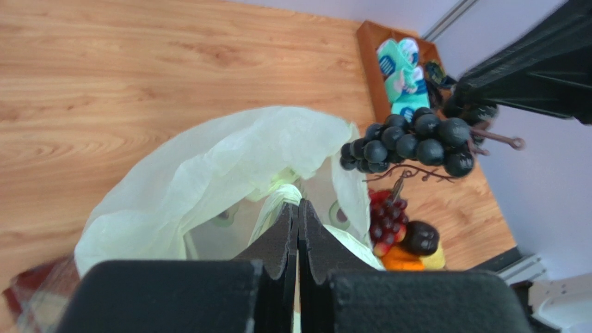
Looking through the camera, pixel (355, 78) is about 0.750 m away.
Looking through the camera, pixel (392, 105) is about 0.705 m away.
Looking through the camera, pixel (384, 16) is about 0.859 m away.
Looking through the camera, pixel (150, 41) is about 0.542 m away.
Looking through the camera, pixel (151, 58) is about 0.530 m away.
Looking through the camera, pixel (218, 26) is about 0.622 m away.
